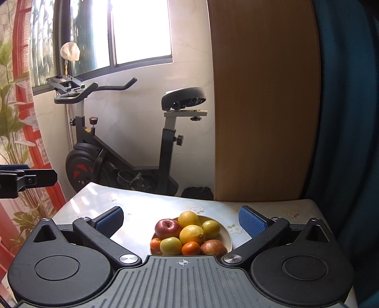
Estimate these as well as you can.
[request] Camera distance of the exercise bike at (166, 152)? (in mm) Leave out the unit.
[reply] 907
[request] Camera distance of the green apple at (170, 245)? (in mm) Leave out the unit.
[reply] 344
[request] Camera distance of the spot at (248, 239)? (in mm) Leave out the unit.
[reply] 408
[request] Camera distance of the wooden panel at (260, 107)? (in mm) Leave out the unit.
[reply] 421
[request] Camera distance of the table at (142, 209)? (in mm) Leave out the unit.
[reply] 556
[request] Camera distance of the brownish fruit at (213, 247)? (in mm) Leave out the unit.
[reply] 333
